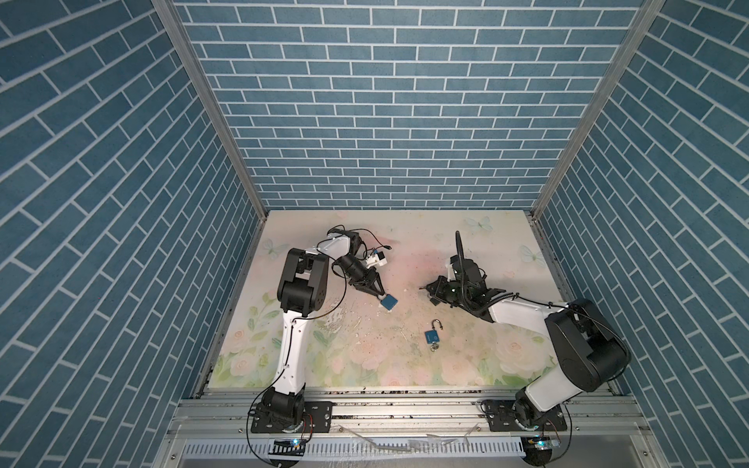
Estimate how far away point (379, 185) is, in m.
1.164
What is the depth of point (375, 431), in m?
0.743
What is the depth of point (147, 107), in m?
0.667
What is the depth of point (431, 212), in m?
1.247
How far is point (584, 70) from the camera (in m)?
0.839
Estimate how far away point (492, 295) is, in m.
0.691
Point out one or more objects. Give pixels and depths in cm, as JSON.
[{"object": "blue padlock near with key", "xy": [432, 336], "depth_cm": 88.3}, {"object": "aluminium base rail", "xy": [372, 428], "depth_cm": 74.6}]
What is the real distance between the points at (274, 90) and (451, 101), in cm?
54.7
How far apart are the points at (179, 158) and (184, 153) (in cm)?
3.1
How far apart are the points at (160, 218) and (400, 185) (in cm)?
77.9
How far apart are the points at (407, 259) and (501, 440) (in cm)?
59.9
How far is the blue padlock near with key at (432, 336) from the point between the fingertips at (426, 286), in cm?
15.4
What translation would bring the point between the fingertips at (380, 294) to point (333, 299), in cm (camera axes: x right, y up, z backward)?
-16.1, -1.8, -0.6
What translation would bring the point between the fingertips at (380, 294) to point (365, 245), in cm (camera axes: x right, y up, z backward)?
-5.2, 16.5, -0.4
